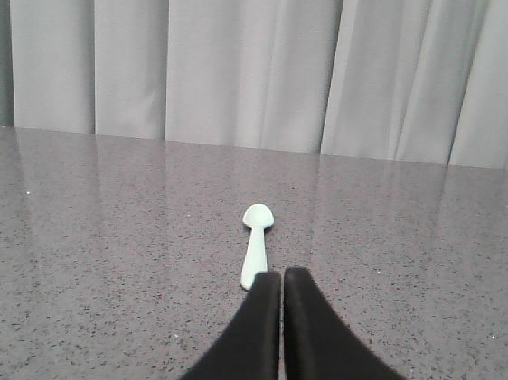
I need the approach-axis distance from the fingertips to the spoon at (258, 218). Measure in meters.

0.322 m

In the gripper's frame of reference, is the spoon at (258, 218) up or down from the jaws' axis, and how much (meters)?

down: 0.131 m

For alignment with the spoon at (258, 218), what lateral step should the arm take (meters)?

left: 0.016 m

